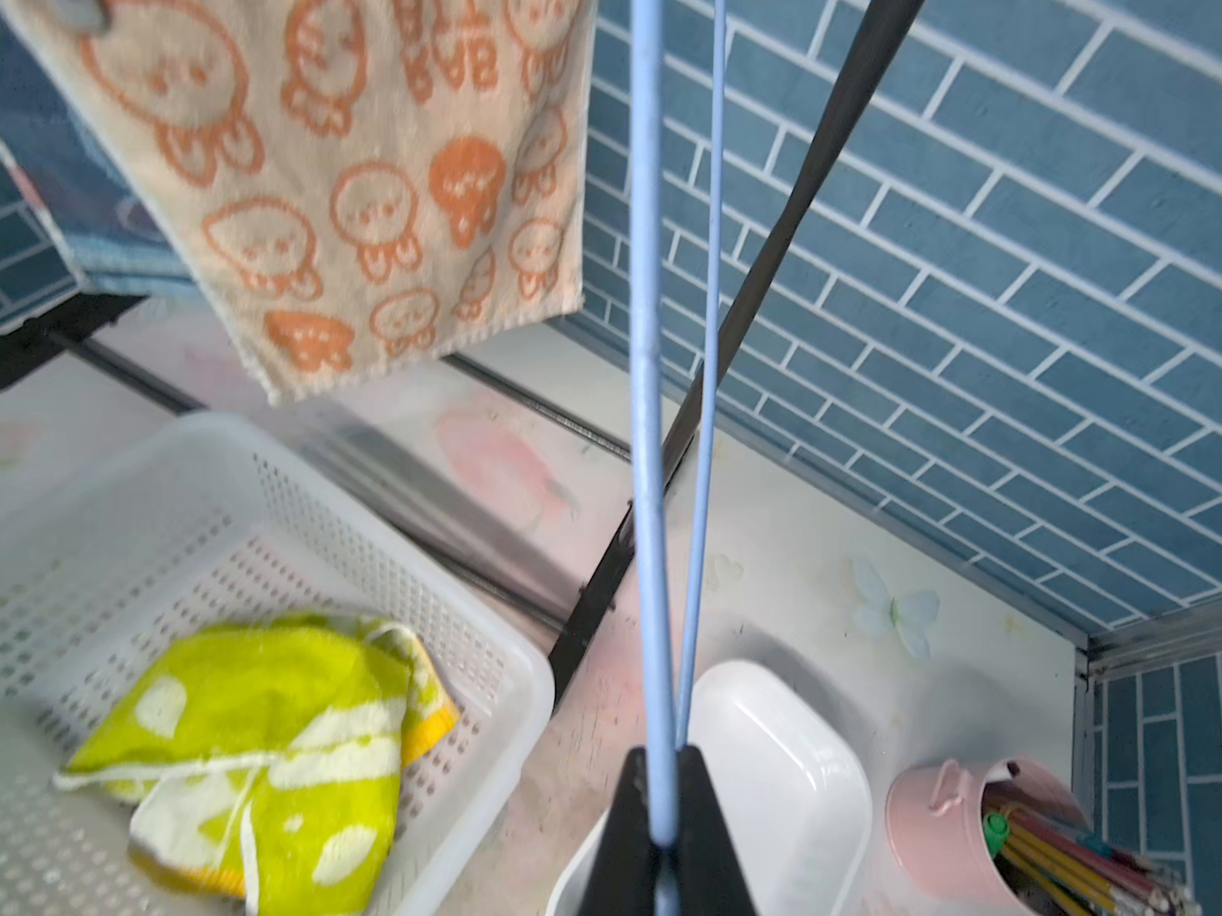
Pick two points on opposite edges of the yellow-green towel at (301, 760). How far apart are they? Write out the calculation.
Physical size ≈ 19.4 cm
Edges: (139, 681), (397, 808)
Size in the image = √((397 − 139)² + (808 − 681)²) = 288 px
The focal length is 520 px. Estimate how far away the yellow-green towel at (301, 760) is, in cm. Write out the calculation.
Distance from the camera = focal length × physical size / size in the image = 520 × 19.4 / 288 = 35.0 cm
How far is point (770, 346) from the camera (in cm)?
56.3
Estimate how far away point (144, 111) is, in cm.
20.5
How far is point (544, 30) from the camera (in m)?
0.285
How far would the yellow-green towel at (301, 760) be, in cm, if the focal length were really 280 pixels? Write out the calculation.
Distance from the camera = focal length × physical size / size in the image = 280 × 19.4 / 288 = 18.9 cm
